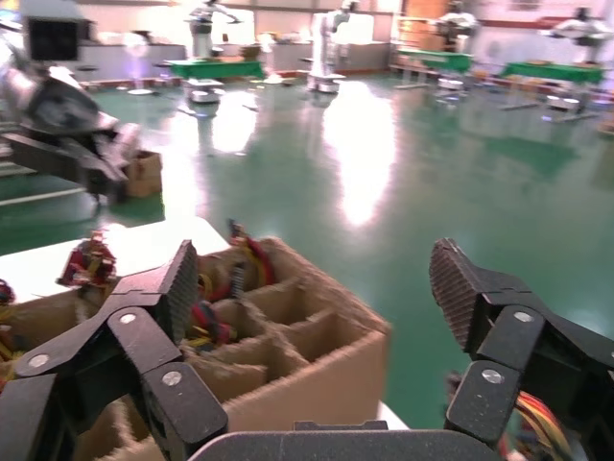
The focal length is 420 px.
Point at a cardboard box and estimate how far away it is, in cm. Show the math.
Location: (145, 184)
Edges: (144, 151), (144, 196)
Size in pixels = 196 - 151 = 45 px
Real size ≈ 35.8 cm
Depth = focal length * real size / size in pixels = 420 * 35.8 / 45 = 334.1 cm
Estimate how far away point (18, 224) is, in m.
2.88
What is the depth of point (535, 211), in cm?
337.8
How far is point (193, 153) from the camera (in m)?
4.34
